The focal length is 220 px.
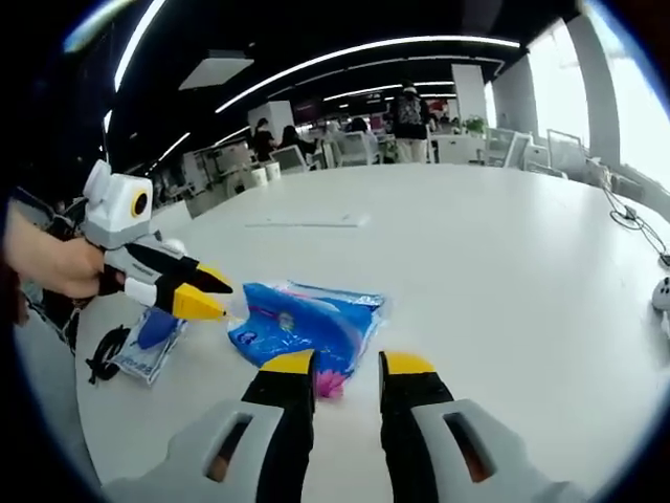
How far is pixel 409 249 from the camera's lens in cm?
28.5

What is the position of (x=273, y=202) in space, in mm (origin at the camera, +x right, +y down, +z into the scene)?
(-217, -160, 628)

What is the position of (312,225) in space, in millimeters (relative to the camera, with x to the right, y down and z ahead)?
(-64, -57, 417)

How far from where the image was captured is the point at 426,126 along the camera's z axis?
211.3 cm

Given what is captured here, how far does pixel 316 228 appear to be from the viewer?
0.40 meters

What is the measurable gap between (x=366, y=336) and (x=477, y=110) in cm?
580.2

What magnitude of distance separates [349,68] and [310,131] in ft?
8.03

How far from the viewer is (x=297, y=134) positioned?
2658 millimetres

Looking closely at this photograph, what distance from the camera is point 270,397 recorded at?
63mm

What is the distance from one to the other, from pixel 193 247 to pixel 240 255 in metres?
0.22

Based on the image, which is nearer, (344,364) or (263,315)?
(344,364)

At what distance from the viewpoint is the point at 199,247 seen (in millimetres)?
443

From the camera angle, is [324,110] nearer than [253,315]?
No

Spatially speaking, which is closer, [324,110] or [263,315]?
[263,315]

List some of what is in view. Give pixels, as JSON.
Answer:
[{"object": "small blue-and-white pack", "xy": [147, 341]}]

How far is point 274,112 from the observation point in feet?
15.13

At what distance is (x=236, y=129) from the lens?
461.9cm

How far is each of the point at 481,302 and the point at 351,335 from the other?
132 mm
